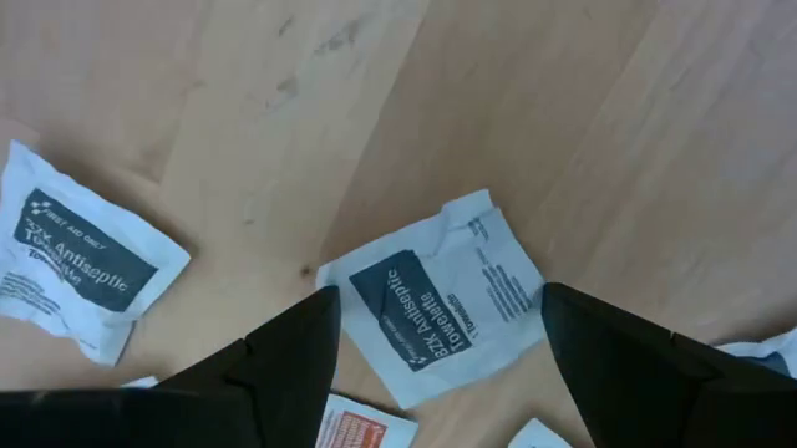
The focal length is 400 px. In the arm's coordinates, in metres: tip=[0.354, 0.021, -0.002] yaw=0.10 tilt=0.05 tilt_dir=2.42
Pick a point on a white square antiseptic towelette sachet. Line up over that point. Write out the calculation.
White square antiseptic towelette sachet: pixel (433, 293)
Going straight down, the gripper lands at: (438, 292)
Gap right in the image ≈ -0.001 m
Gap up in the image ≈ -0.001 m
Image right, in the arm's axes = (cos(yaw), sin(yaw)) = (cos(0.10), sin(0.10)) = (0.995, 0.100)
Image up, in the arm's axes = (-sin(yaw), cos(yaw)) = (-0.100, 0.995)
Move = gap right * image right + gap up * image up = -0.001 * (0.995, 0.100) + (-0.001) * (-0.100, 0.995) = (-0.001, -0.001) m
Target = tip + move = (0.354, 0.021) + (-0.001, -0.001) = (0.353, 0.020) m
Length of the move = sqrt((-0.001)^2 + (-0.001)^2) = 0.001 m
Lined up already (within 0.02 m)? 0.001 < 0.02, so yes
